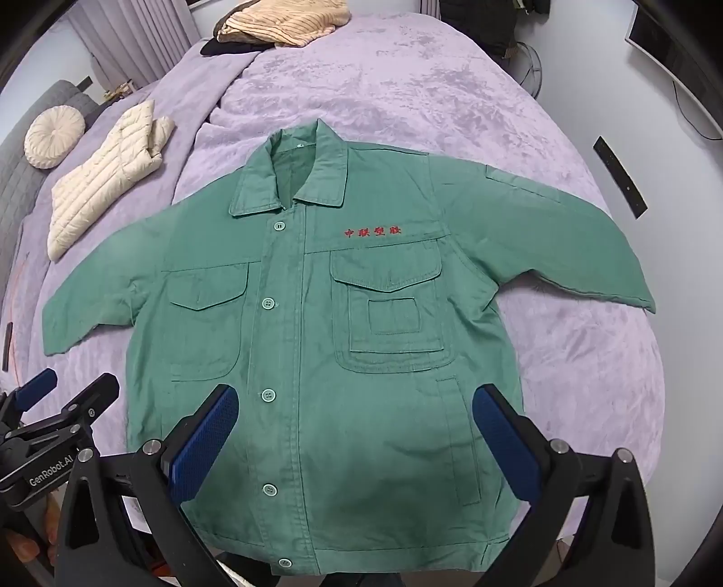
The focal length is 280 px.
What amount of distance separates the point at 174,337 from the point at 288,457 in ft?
0.741

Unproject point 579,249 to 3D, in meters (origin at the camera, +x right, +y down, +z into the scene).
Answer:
(0.313, -0.081, 0.284)

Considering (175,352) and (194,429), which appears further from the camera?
(175,352)

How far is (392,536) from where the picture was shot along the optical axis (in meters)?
0.214

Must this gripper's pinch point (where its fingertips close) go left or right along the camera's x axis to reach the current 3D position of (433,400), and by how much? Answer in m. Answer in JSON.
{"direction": "right", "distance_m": 0.079}

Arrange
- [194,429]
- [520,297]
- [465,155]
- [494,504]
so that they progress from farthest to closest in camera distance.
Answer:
[465,155]
[520,297]
[494,504]
[194,429]

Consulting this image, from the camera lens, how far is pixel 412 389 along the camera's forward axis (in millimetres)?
269

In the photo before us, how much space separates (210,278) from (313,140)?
27.0 centimetres

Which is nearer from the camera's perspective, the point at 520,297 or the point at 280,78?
the point at 520,297

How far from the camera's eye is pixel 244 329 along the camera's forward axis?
1.053ft

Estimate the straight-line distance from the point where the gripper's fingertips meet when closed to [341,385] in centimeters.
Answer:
15.8

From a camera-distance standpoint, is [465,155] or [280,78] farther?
[280,78]

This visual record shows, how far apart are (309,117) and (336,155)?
0.457 ft

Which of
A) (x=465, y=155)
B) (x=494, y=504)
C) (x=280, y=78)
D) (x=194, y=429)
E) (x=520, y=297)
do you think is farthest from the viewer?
(x=280, y=78)

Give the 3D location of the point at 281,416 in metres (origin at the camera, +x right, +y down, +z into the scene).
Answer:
(-0.074, 0.114, 0.270)

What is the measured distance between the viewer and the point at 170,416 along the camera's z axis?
284 millimetres

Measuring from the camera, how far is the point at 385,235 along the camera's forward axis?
0.346m

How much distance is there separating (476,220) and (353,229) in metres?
0.163

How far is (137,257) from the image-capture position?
37.0cm

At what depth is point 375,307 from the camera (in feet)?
1.042

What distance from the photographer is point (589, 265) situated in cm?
27.5

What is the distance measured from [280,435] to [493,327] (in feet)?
0.825

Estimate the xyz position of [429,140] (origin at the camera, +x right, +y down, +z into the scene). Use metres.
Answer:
(0.127, -0.275, 0.386)

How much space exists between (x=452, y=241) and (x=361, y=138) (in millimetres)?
237

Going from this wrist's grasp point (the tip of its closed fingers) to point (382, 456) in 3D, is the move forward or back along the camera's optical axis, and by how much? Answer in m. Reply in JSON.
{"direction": "forward", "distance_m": 0.113}

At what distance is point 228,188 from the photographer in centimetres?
39.8

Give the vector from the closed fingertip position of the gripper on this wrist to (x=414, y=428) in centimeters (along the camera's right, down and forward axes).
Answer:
(5.9, 8.0, 11.9)
